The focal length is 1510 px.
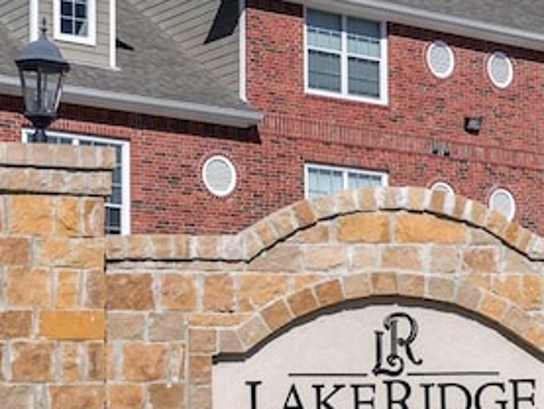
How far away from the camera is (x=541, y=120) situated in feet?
98.0

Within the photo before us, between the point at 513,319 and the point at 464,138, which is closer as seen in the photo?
the point at 513,319

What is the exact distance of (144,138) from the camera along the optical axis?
978 inches

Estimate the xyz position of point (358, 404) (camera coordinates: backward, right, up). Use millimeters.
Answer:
(-9974, 574, -1326)

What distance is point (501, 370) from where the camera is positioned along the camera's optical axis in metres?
10.3

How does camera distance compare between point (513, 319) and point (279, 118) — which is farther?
point (279, 118)

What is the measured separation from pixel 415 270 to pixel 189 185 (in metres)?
15.2

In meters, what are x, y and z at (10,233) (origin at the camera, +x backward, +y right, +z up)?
(-9.20, -1.58, -0.17)

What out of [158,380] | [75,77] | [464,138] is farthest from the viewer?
[464,138]

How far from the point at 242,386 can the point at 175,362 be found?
1.60 feet

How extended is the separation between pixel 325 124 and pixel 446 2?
4.03 m

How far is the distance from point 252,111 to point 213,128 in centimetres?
75

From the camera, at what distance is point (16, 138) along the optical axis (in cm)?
2345

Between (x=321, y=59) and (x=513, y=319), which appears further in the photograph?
(x=321, y=59)

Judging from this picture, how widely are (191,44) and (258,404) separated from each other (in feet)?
60.6

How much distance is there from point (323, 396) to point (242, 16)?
17138mm

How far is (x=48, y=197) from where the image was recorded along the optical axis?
932cm

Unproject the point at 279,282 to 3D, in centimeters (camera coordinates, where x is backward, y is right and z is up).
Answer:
(-981, 5, -50)

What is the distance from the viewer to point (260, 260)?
9.83 meters

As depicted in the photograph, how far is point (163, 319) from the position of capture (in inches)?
375

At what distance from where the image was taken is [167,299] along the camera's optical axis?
9553mm

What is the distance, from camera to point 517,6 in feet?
102

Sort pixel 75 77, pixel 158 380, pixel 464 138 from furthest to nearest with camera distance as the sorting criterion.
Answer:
pixel 464 138, pixel 75 77, pixel 158 380
